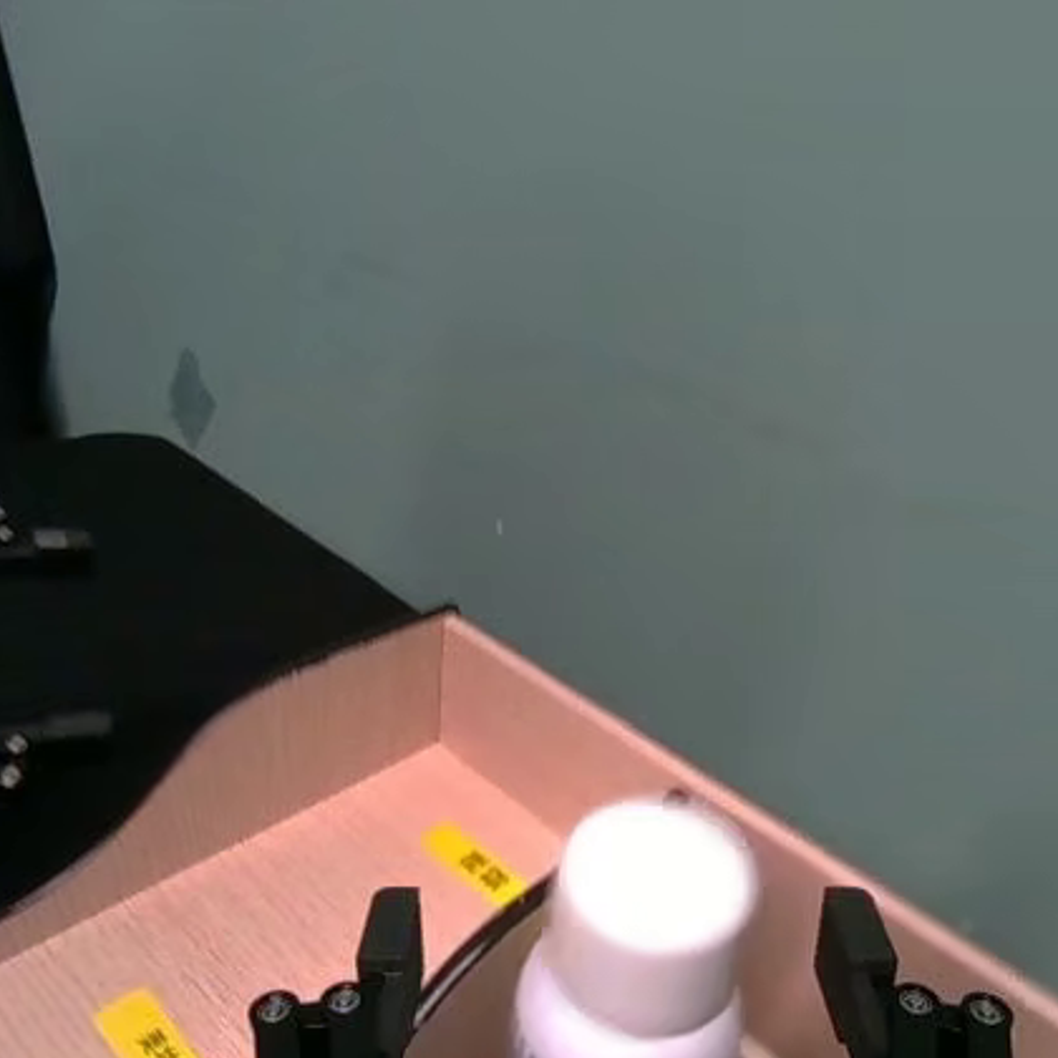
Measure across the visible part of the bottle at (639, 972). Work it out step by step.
Actual size: about 3.9 cm
Edge pixels: (527, 959), (735, 983)
Apparent size = sqrt((735 - 527)^2 + (983 - 959)^2) = 209 px
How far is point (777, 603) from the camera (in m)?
0.424
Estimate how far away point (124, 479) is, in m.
0.719
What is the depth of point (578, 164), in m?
0.424
